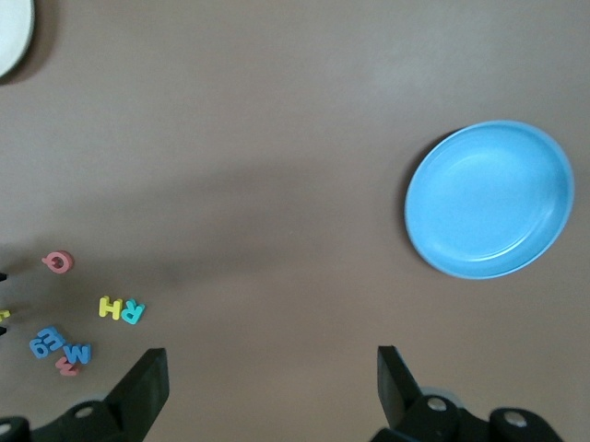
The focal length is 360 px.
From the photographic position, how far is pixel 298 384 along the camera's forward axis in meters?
0.545

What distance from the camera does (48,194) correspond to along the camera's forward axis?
481 mm

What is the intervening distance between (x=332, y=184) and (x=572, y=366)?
0.441m

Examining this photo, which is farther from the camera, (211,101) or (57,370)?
(57,370)

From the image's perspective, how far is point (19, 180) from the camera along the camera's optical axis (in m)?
0.477

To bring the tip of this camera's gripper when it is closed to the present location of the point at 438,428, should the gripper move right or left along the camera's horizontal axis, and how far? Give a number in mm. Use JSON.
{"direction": "right", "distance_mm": 48}

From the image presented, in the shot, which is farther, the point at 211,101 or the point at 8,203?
the point at 8,203

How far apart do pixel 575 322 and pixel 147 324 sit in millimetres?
614

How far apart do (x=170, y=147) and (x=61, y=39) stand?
0.585 ft

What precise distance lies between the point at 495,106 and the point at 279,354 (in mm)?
440

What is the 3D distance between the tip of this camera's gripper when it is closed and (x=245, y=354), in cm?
40.2

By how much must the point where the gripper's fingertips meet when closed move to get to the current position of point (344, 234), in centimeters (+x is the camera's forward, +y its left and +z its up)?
(31.2, -7.4, 4.4)

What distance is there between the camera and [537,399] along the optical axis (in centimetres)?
53.0

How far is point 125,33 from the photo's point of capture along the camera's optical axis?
1.385 ft

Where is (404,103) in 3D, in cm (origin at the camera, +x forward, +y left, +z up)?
(42.8, -12.9, 14.3)

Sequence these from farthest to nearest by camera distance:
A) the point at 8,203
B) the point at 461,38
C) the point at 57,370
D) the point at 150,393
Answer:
the point at 57,370 > the point at 8,203 > the point at 461,38 > the point at 150,393

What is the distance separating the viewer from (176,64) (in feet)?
1.407

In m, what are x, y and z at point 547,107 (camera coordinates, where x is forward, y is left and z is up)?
(0.421, -0.298, 0.137)

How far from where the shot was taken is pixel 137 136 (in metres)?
0.454

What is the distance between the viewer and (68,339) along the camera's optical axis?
544mm

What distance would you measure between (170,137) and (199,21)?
0.141 meters

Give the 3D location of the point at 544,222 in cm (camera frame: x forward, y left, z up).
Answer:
(44.3, -31.0, 0.0)

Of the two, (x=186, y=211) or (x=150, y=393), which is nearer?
(x=150, y=393)

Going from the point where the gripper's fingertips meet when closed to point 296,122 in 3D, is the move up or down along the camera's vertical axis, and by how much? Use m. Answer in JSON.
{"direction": "up", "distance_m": 0.184}

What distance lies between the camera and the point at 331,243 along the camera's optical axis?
18.88 inches

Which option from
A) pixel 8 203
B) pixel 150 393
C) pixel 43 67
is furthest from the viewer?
pixel 8 203

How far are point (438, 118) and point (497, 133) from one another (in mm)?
71
